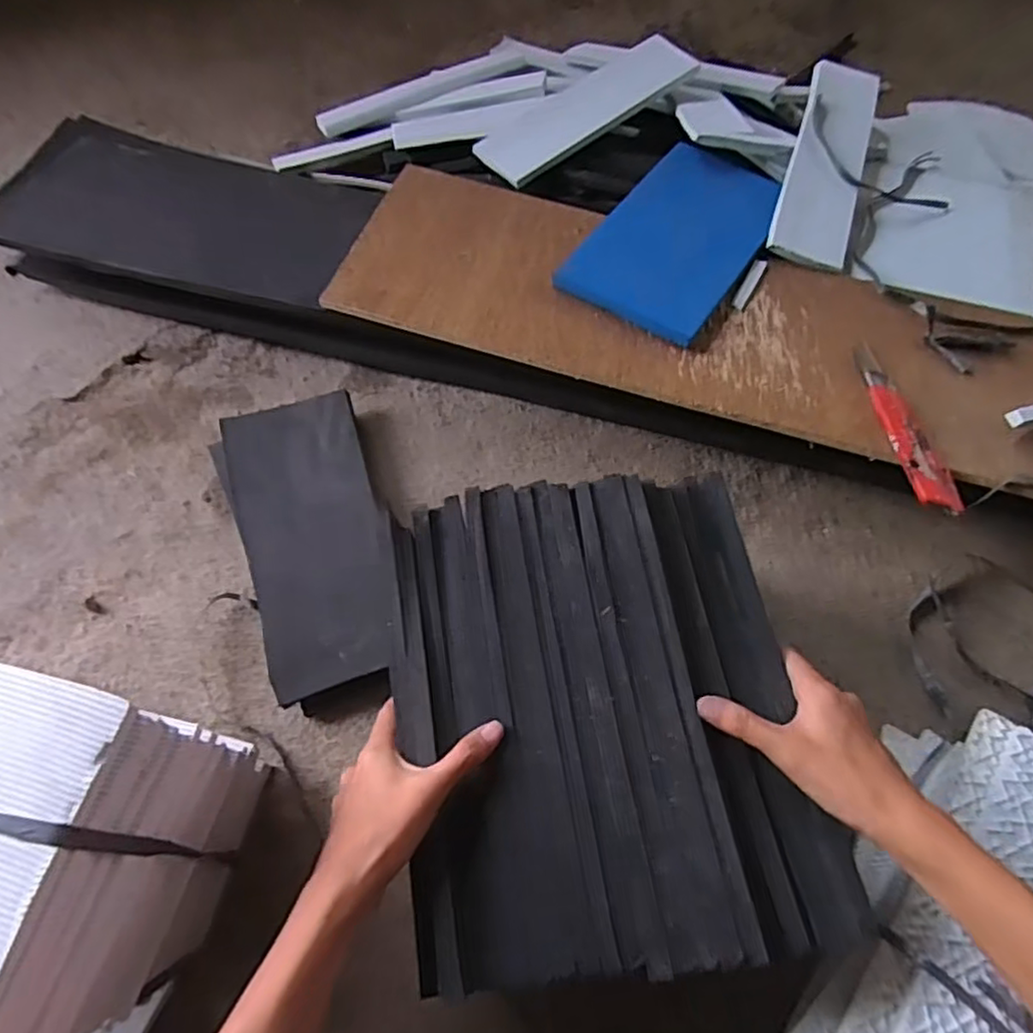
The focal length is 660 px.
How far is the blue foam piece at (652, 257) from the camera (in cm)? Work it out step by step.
Opposite edges: (737, 162), (616, 316)
Physical size ≈ 20.2 cm
Size in pixels = √((737 - 616)² + (316 - 162)²) = 196 px
Distance = focal length × physical size / size in pixels = 660 × 20.2 / 196 = 68.0 cm
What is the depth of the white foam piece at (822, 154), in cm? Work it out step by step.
Opposite edges: (845, 66), (802, 264)
Physical size ≈ 22.1 cm
Size in pixels = √((845 - 802)² + (264 - 66)²) = 203 px
Distance = focal length × physical size / size in pixels = 660 × 22.1 / 203 = 71.9 cm
